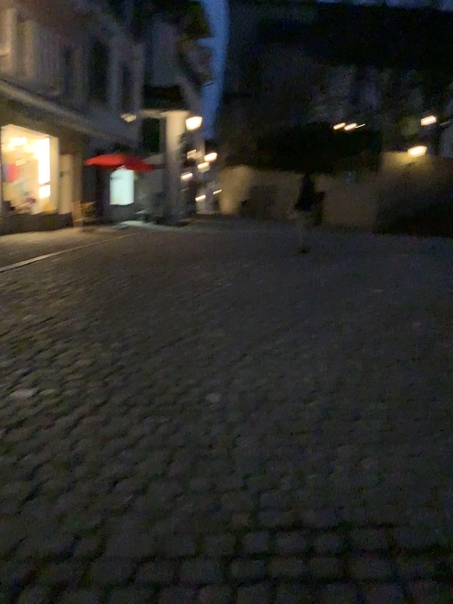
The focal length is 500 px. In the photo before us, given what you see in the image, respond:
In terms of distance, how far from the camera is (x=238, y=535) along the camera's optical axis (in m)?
1.85

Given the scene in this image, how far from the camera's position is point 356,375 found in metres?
3.35

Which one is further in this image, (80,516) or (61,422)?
(61,422)

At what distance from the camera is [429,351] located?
149 inches

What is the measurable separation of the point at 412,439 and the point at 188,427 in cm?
115

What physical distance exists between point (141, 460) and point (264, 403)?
86cm

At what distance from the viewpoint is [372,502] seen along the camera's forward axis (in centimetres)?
202

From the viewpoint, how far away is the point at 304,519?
1935mm

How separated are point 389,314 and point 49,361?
317 cm

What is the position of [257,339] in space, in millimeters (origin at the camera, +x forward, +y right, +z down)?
(4117, 260, 365)

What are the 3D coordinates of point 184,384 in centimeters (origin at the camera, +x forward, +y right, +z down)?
(323, -27, 58)

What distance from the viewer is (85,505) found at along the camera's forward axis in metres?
2.04

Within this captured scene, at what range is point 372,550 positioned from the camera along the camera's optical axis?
1.77 m

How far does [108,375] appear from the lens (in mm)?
3408

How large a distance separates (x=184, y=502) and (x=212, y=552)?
0.31 m

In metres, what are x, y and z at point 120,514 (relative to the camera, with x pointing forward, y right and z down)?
(1.98, -0.42, 0.86)

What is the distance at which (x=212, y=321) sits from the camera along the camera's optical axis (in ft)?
15.4

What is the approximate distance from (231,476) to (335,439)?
0.61 m

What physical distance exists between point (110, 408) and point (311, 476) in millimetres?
1266
